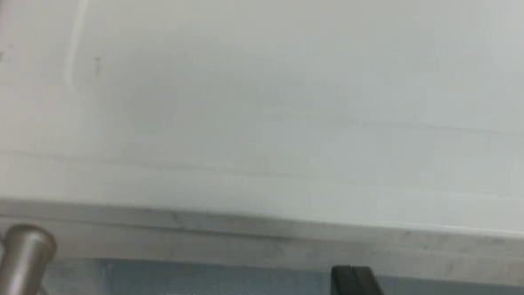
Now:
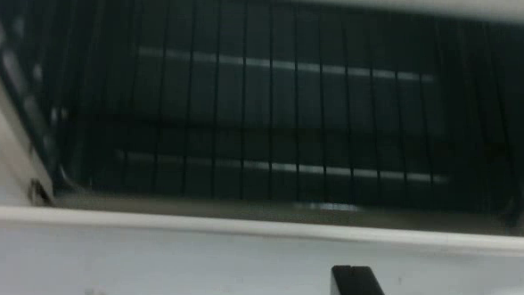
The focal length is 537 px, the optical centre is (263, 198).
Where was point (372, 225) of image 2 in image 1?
out of view
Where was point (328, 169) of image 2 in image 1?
out of view
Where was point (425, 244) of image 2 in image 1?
out of view
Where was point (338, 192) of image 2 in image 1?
out of view
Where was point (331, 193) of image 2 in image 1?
out of view
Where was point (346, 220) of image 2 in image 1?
out of view
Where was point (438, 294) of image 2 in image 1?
out of view
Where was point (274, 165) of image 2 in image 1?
out of view
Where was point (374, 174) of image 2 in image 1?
out of view
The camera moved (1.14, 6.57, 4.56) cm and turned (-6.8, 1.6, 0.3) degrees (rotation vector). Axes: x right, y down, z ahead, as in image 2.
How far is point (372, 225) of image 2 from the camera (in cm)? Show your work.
In image 1: out of view, so can't triangulate
Depth by eye ≈ 45.8 cm
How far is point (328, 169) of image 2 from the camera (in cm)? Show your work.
In image 1: out of view, so can't triangulate
Depth by eye ≈ 47.2 cm
